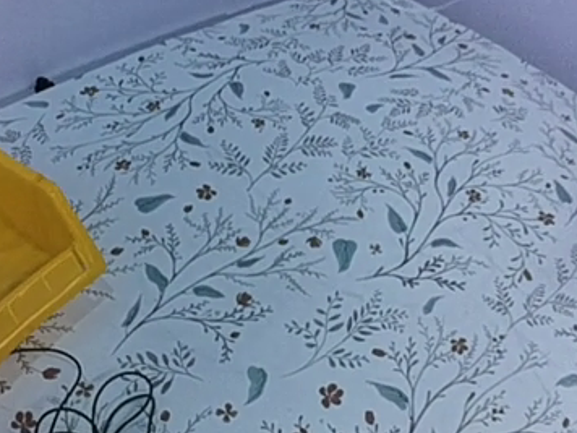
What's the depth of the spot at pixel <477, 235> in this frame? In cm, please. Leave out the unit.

45.8

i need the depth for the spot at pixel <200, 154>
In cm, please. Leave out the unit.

48.8

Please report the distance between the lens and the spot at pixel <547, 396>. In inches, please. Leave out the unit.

14.1

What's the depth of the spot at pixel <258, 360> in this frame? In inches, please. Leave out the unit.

14.1

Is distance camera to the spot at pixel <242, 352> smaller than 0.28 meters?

no

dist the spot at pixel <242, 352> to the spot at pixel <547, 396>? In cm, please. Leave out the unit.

22.3

